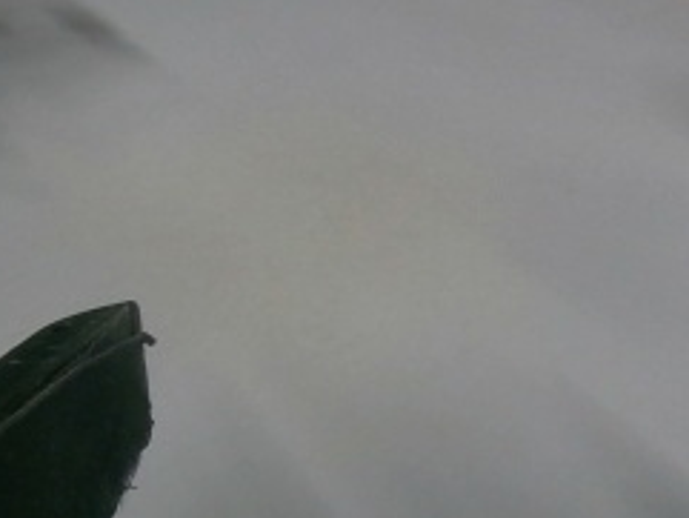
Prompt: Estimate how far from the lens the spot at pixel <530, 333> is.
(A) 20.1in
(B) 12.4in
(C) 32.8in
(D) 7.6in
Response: D

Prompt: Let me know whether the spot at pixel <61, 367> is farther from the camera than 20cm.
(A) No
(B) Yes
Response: A

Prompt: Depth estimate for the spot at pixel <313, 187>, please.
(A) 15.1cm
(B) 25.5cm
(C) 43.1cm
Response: B

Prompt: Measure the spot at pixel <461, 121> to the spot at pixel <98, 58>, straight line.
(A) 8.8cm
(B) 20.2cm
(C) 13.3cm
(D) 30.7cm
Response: B

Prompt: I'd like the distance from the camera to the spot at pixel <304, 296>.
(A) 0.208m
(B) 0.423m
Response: A

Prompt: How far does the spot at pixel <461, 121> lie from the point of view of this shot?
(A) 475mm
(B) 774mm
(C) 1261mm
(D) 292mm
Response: D

